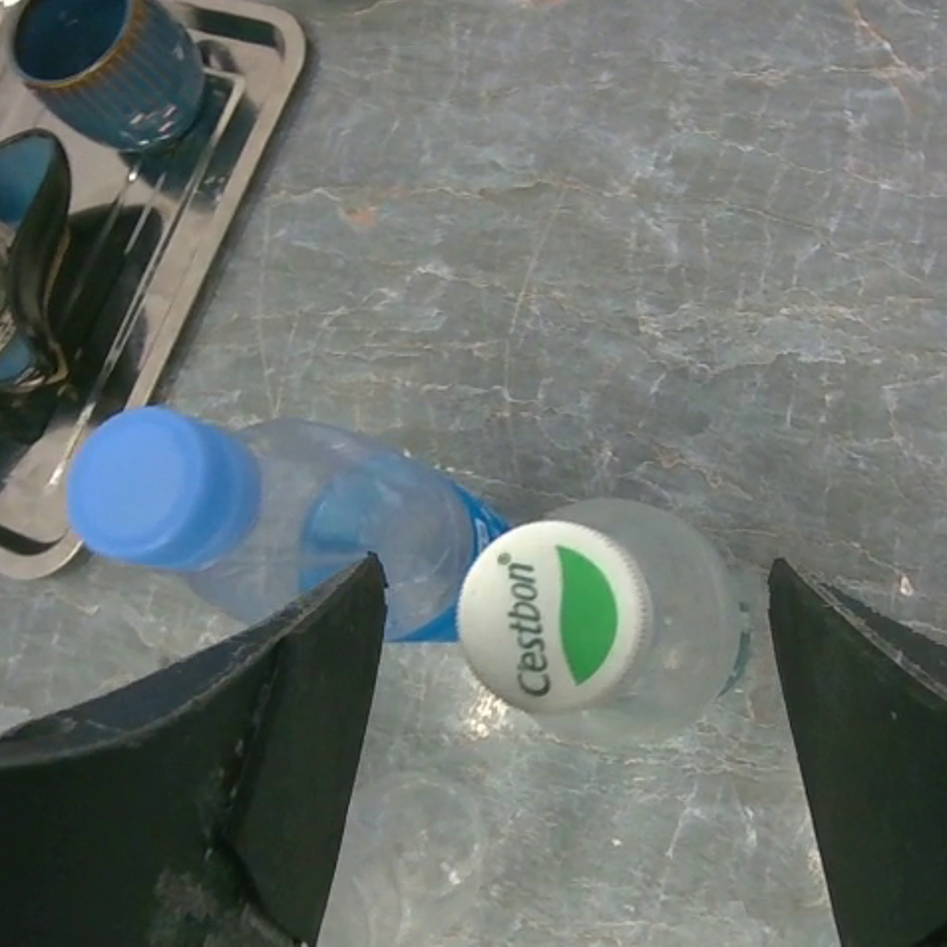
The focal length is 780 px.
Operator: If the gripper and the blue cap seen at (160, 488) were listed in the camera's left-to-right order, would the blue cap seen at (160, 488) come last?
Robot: no
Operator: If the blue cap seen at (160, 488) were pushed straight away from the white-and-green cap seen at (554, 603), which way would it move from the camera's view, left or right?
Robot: left
